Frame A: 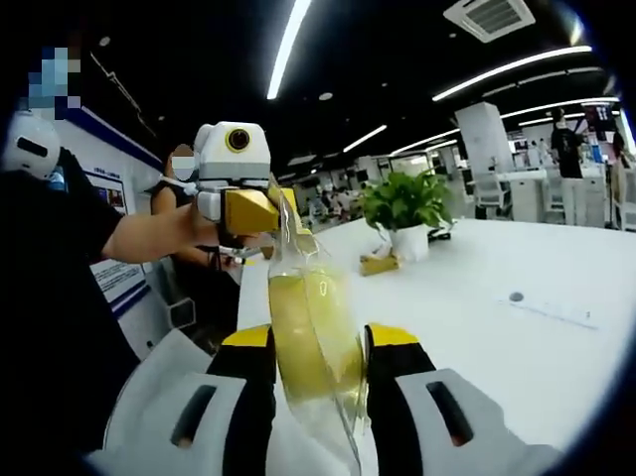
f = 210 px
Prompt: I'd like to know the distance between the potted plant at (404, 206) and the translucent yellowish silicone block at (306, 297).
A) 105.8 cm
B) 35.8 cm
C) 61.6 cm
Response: C

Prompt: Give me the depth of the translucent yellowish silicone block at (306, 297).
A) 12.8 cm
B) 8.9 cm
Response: B

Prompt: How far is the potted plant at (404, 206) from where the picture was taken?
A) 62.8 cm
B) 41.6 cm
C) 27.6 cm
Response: A

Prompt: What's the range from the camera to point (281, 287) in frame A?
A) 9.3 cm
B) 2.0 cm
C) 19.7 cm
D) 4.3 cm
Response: A

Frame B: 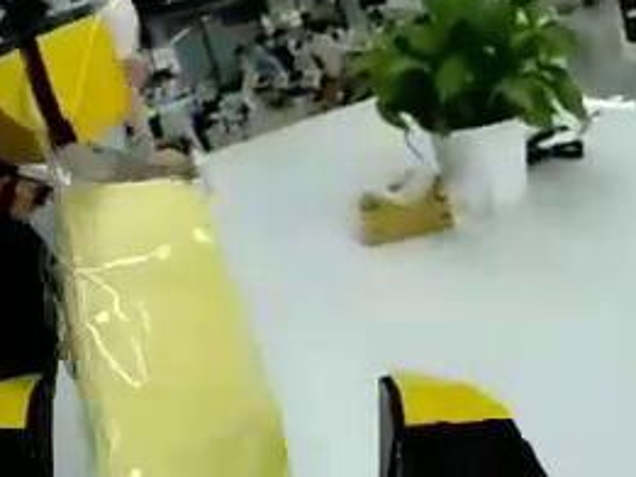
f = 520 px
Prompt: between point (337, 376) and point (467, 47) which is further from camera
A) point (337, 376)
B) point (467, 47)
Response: B

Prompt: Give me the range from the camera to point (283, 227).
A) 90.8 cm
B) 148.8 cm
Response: A

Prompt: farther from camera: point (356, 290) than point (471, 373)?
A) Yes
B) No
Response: A

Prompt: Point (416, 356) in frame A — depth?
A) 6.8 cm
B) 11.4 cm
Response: A

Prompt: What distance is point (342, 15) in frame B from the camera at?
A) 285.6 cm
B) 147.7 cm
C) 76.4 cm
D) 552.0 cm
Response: D

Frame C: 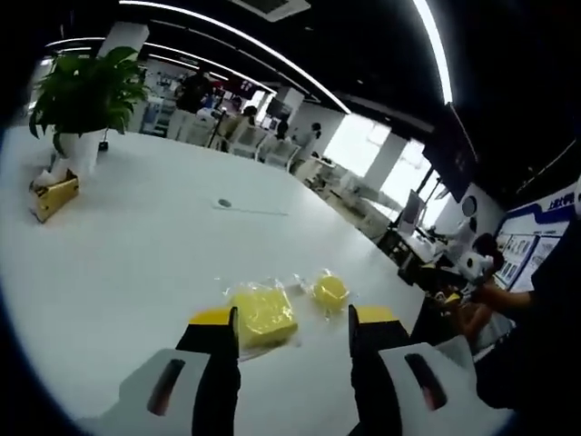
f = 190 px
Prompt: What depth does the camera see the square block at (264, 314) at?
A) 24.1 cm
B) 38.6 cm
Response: A

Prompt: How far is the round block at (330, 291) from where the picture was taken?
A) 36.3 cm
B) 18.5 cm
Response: A

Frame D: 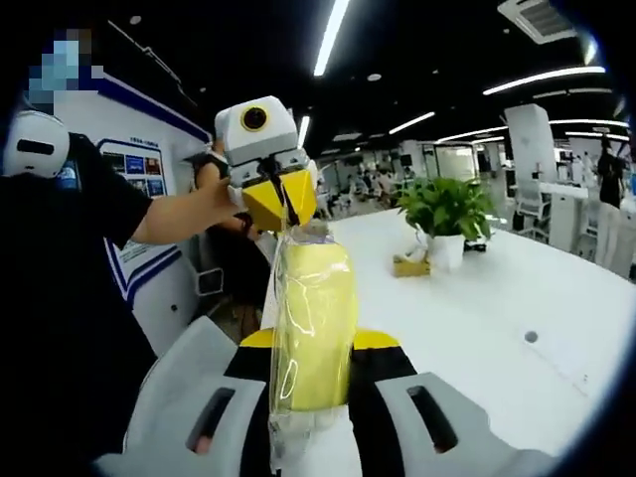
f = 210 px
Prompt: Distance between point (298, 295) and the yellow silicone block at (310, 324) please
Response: 1.4 cm

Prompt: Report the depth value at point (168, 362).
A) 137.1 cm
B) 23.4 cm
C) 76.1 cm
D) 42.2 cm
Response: B

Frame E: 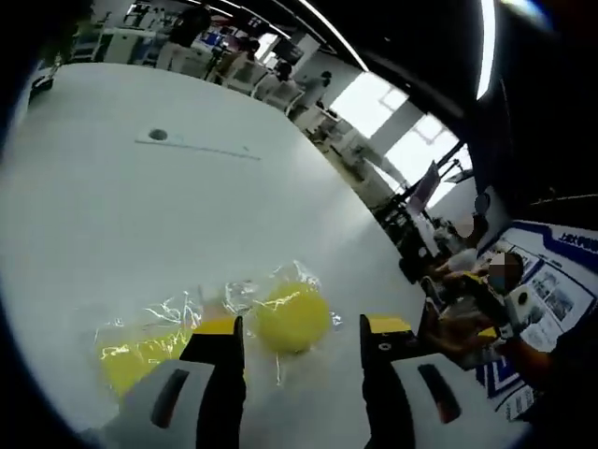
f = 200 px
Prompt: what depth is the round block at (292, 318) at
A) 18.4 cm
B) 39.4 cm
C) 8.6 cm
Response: A

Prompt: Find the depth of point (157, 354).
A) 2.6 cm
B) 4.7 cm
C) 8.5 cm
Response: C

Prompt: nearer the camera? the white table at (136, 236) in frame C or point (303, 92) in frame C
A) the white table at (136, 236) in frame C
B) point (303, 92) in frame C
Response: A

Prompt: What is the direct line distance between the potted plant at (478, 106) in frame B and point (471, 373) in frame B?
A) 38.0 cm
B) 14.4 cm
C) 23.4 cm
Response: A

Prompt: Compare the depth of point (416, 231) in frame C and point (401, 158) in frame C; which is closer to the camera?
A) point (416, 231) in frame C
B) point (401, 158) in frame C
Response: A

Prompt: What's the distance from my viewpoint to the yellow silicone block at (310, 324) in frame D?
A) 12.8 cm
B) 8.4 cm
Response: B

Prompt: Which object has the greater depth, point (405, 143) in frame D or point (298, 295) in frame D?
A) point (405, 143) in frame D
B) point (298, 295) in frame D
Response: A

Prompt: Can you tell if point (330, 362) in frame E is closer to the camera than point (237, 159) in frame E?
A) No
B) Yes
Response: B

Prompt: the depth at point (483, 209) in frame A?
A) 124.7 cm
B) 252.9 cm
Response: B

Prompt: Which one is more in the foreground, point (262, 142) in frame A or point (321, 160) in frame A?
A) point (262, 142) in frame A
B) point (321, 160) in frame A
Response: A

